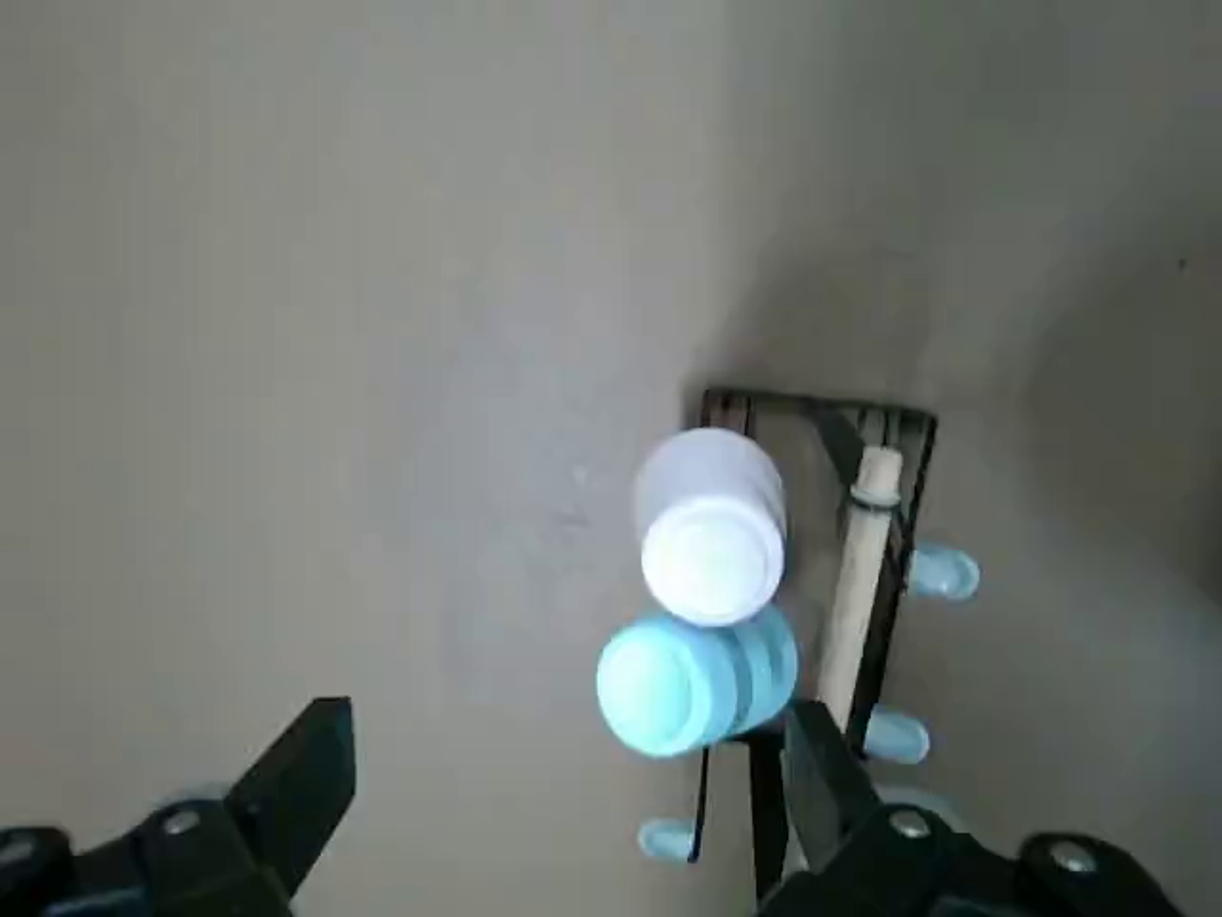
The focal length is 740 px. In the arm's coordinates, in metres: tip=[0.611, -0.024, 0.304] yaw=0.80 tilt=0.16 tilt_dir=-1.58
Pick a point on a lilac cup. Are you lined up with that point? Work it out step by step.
Lilac cup: at (713, 522)
Spot straight below the gripper: (645, 498)
Gap right in the picture ≈ 0.029 m
Gap up in the picture ≈ 0.000 m
Picture right, in the arm's axes = (cos(yaw), sin(yaw)) = (cos(0.80), sin(0.80)) = (0.697, 0.717)
Picture up, in the arm's axes = (-sin(yaw), cos(yaw)) = (-0.717, 0.697)
Move = gap right · picture right + gap up · picture up = 0.029 · (0.697, 0.717) + 0.000 · (-0.717, 0.697) = (0.020, 0.021) m
Goal = tip + move = (0.611, -0.024) + (0.020, 0.021) = (0.631, -0.003) m
Length of the move = √(0.020² + 0.021²) = 0.029 m
Lined up (within 0.02 m)? 0.029 ≥ 0.02, so no
